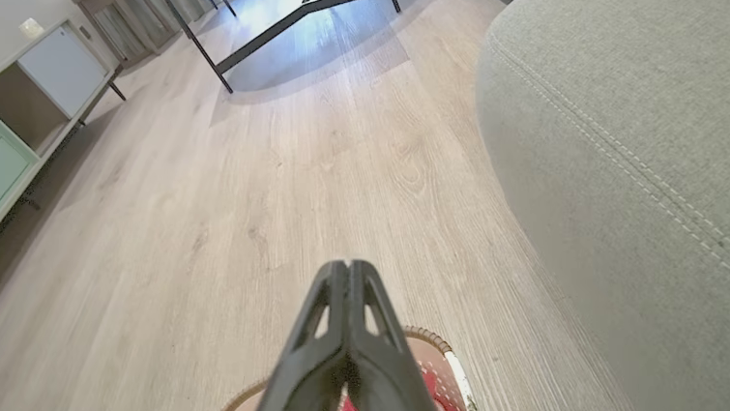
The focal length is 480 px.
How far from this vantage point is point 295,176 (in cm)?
115.6

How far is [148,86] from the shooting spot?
264.6 centimetres

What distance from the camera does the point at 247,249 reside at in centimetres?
102.5

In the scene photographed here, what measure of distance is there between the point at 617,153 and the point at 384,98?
966 millimetres

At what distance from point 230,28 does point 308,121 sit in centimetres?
172.1

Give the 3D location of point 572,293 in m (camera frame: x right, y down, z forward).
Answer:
(0.186, 0.079, 0.436)

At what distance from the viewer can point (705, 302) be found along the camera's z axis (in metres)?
0.252

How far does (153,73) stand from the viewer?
2879mm

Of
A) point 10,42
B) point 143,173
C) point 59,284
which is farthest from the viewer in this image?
point 10,42

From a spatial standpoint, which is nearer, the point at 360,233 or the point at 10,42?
the point at 360,233

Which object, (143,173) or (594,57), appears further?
(143,173)

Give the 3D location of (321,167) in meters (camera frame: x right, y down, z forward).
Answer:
(-0.104, -0.090, 1.125)

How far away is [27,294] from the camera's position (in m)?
1.404

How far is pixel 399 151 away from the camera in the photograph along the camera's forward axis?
1.025 meters

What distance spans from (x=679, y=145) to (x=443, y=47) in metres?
1.079

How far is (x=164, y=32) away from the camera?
11.210 ft

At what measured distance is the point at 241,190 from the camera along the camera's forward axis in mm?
1236

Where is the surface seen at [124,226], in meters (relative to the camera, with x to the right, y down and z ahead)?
(-0.735, 0.065, 1.420)

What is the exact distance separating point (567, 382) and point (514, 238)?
22.7cm

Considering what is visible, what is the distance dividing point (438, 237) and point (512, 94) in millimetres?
385

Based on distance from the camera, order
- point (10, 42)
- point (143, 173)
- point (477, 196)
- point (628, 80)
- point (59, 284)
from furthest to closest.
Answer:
point (10, 42)
point (143, 173)
point (59, 284)
point (477, 196)
point (628, 80)

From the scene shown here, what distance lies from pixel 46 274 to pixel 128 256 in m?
0.399

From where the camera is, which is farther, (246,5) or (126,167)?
(246,5)
